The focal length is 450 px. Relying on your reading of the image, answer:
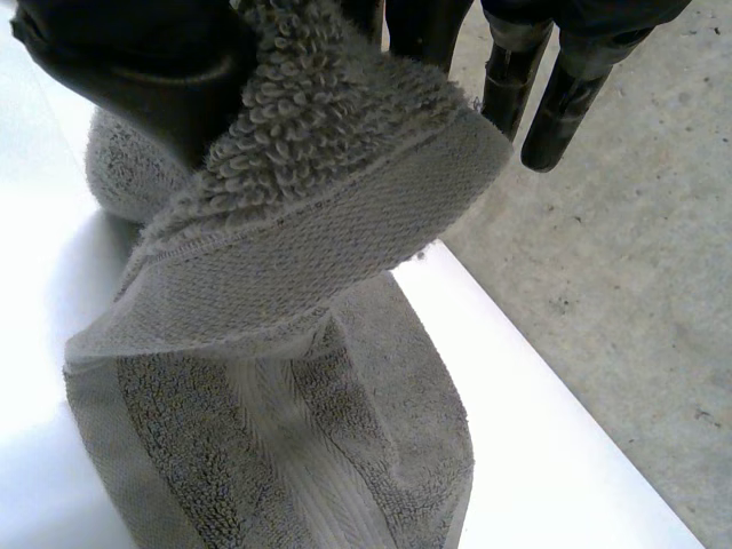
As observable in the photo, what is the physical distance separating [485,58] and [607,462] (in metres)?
0.59

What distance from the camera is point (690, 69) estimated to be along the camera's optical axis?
0.55m

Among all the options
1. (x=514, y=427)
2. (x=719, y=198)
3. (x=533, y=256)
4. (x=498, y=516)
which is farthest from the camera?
(x=533, y=256)

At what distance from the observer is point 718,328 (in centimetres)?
53.7

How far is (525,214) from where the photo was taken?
663 mm

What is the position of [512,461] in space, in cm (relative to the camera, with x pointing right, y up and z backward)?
(13.2, -16.7, -39.1)

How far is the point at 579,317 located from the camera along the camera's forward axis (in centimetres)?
62.3

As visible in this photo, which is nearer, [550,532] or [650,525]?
[550,532]

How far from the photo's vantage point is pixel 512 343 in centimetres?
61.2

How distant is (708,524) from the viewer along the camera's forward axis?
21.39 inches

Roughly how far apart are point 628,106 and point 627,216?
145mm

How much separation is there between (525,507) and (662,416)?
0.33 metres

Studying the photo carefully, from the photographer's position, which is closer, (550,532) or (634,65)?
(550,532)

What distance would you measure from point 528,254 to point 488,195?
110 millimetres

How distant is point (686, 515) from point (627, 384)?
0.17 meters

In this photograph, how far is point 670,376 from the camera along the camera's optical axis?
56.4cm

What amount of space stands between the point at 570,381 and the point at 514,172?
1.023 feet

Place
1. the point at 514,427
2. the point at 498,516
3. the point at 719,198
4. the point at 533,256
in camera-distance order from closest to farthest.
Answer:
the point at 498,516 < the point at 514,427 < the point at 719,198 < the point at 533,256

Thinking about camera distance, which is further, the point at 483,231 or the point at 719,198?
the point at 483,231

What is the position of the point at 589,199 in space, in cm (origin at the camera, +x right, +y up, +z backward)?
(31.2, 9.8, -61.5)

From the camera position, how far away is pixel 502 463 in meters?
0.38

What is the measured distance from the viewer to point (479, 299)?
652 millimetres

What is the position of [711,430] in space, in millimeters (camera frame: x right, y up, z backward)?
(424, -194, -541)
